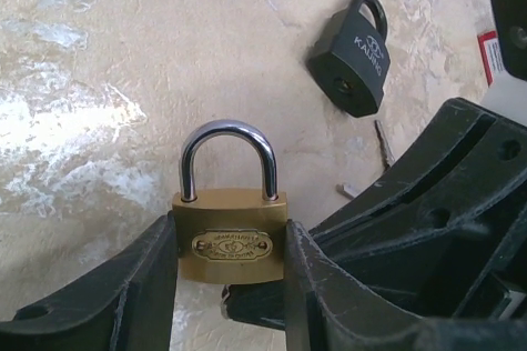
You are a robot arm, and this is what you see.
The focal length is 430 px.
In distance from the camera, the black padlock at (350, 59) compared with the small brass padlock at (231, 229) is farther.
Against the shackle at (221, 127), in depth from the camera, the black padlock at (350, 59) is farther.
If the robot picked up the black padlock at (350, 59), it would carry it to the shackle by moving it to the left in the frame.
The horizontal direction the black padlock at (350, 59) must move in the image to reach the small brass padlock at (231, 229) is left.
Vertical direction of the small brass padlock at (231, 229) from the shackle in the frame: down
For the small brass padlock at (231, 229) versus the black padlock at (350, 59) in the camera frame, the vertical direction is down.
